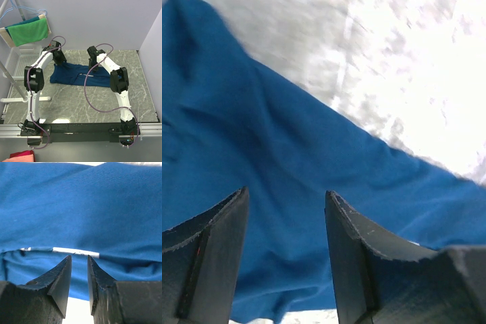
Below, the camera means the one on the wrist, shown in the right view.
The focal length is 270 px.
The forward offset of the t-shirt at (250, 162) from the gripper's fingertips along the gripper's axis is 4.3 cm.
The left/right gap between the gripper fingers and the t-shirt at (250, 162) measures 2.8 cm left.
